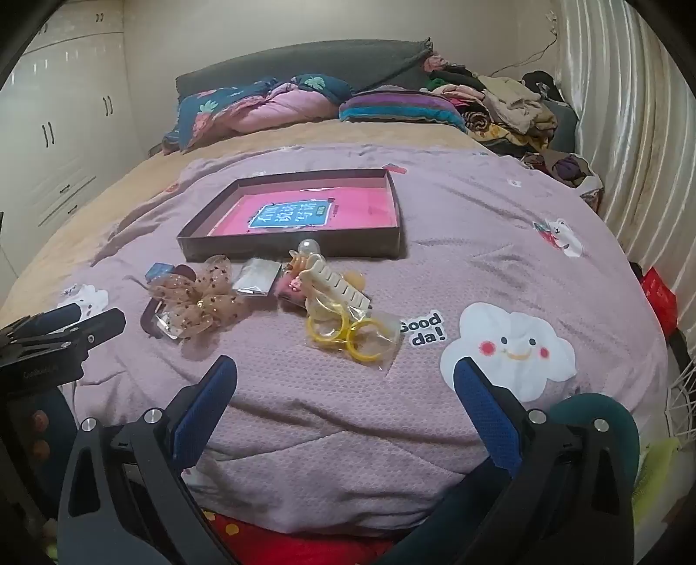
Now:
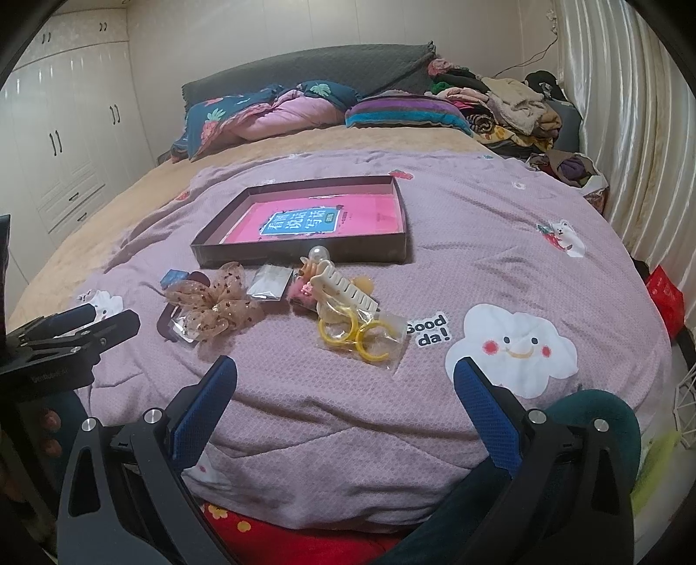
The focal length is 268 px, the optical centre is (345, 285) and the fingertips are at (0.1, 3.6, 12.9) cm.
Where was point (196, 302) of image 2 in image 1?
[180, 297]
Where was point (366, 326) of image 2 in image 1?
[357, 324]
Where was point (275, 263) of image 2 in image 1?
[262, 256]
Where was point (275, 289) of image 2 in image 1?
[262, 284]
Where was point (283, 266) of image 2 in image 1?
[271, 259]
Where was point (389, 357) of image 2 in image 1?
[381, 357]
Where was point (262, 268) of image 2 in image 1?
[249, 262]
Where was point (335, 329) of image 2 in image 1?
[325, 326]
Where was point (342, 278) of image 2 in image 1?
[332, 273]
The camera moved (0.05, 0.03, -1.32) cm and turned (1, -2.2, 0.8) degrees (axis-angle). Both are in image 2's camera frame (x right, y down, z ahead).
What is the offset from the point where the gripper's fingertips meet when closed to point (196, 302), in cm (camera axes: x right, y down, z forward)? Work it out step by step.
Match in image 1: (180, 297)
Lens distortion: too large to triangulate
Depth ≈ 25.8 cm
Right of the camera ≈ -16.2 cm
Down from the camera ≈ 1.8 cm
From the fingertips = (right, down, depth) − fingertips = (-16.2, 1.8, 25.8) − (0.1, 3.6, 12.9) = (-16.3, -1.8, 12.9) cm
If I closed now, would that point be between the fingertips? no
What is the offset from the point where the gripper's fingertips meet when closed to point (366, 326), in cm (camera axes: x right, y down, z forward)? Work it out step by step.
Match in image 1: (357, 324)
Lens distortion: small
Without the rotation = (357, 324) rotated by (-1, 2.2, -0.8) degrees = (368, 329)
Disparity in y = 329 − 326 = 3 px, too small to triangulate
Depth ≈ 24.0 cm
Right of the camera = (x − centre x) × depth ÷ focal length = (366 − 345) × 24.0 ÷ 268 = 1.9 cm
Down from the camera = (y − centre y) × depth ÷ focal length = (326 − 285) × 24.0 ÷ 268 = 3.7 cm
From the fingertips = (right, down, depth) − fingertips = (1.9, 3.7, 24.0) − (0.1, 3.6, 12.9) = (1.8, 0.1, 11.1) cm
If I closed now, would that point be between the fingertips? no
